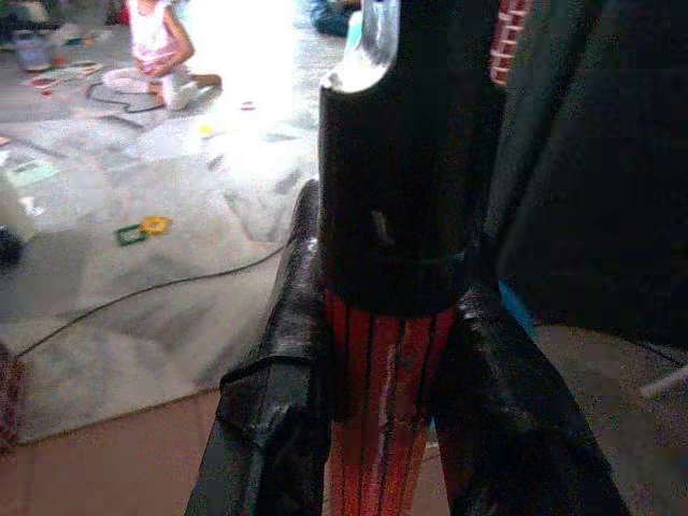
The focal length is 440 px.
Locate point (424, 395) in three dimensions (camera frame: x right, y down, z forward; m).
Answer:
(0.013, 0.023, 0.073)

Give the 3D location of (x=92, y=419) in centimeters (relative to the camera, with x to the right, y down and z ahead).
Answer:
(-47.7, 30.3, 81.6)

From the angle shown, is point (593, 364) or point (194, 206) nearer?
point (593, 364)

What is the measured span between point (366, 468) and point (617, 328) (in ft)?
3.602

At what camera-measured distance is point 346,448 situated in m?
0.086

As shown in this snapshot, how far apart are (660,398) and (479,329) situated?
1085 mm

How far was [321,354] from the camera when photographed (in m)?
0.062

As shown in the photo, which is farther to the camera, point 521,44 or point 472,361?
point 521,44

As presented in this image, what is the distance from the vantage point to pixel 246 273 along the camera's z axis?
108.4 cm

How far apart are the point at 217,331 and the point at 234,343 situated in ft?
0.172

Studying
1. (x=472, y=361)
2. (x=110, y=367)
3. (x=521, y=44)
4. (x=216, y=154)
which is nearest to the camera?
(x=472, y=361)

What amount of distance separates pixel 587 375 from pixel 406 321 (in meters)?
1.034

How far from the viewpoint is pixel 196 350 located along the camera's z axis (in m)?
0.921

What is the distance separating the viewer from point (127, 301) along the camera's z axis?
1000 mm

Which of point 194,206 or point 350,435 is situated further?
point 194,206

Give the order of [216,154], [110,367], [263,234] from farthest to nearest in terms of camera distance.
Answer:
[216,154] > [263,234] > [110,367]

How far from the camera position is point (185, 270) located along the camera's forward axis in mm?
1080

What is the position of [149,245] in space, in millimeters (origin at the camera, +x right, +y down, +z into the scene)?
(-513, -33, 1135)

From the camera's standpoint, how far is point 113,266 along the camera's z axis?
1.074 meters

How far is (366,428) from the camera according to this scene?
7.7cm

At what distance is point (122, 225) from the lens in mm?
1183

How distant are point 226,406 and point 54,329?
1080 millimetres
